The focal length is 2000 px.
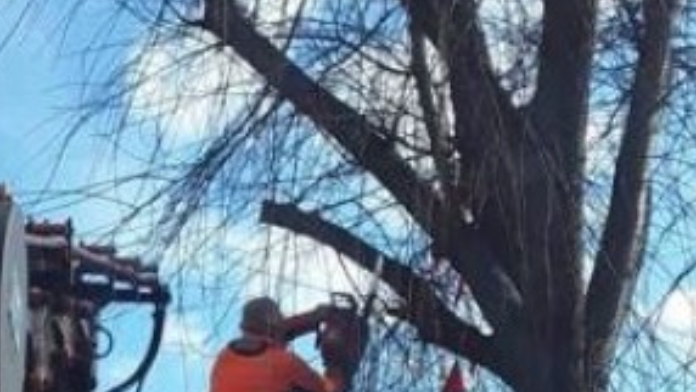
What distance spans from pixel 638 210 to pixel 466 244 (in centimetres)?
45

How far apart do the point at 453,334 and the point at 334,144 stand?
1.91ft

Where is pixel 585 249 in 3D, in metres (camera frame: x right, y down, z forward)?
(0.60, 0.14, 5.10)

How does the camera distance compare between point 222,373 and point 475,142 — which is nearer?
point 475,142

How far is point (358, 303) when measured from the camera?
5239 millimetres

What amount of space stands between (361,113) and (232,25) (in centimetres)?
40

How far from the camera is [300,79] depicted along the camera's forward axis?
16.8ft

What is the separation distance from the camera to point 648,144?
5.02 meters

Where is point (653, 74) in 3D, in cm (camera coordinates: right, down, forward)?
(77, -31, 505)

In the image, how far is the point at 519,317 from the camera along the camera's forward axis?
506 cm

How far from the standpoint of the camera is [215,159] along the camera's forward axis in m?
5.20

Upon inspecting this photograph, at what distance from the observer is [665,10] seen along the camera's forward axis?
505 cm

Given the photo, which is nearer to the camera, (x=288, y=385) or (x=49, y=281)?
(x=49, y=281)

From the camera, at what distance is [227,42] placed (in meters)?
5.13

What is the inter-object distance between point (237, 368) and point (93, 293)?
104 inches

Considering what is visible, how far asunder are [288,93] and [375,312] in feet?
2.02

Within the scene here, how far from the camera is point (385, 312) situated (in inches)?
206

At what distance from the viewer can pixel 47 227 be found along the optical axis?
384 centimetres

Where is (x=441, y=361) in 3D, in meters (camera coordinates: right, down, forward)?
(0.24, 0.43, 5.21)

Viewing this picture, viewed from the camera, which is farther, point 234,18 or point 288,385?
point 288,385

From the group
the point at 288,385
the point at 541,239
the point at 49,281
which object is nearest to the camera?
the point at 49,281

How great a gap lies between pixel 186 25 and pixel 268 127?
0.34m

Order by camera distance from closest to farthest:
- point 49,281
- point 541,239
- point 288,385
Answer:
point 49,281, point 541,239, point 288,385
